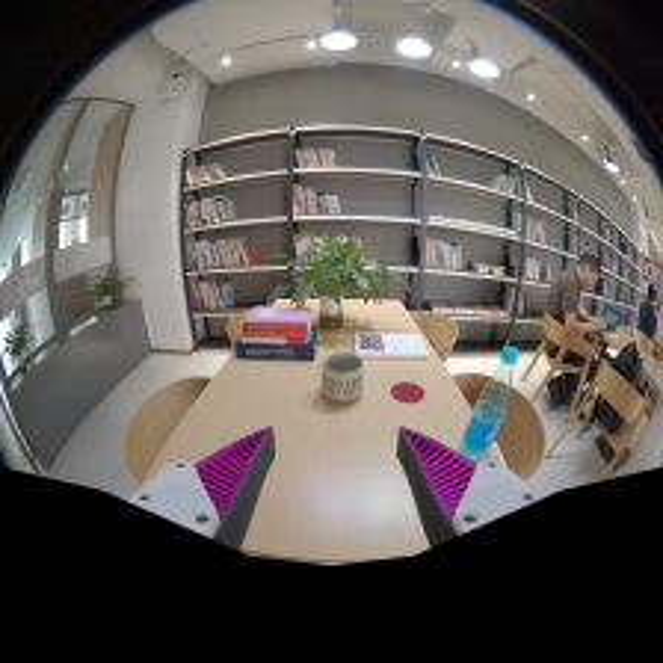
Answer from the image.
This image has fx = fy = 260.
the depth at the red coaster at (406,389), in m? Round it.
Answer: 0.64 m.
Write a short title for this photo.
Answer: A Quiet Reading Room
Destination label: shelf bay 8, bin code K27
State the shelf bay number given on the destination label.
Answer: The label gives shelf bay 8.
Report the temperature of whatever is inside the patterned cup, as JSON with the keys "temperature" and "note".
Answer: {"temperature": null, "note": "The photo can't show how warm or cold the cup's contents are."}
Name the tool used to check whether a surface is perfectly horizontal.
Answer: A spirit level
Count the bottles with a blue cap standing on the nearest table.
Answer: Just one
